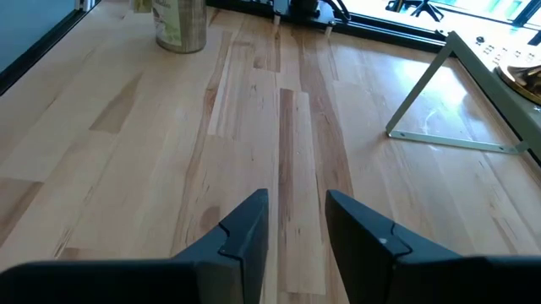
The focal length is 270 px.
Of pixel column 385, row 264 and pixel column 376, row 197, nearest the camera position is pixel column 385, row 264.
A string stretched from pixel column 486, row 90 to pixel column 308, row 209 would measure 0.19 m.
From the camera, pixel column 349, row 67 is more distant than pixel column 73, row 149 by 0.21 m.
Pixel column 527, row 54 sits 0.26 m from the camera.
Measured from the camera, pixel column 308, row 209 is 0.29 m away.
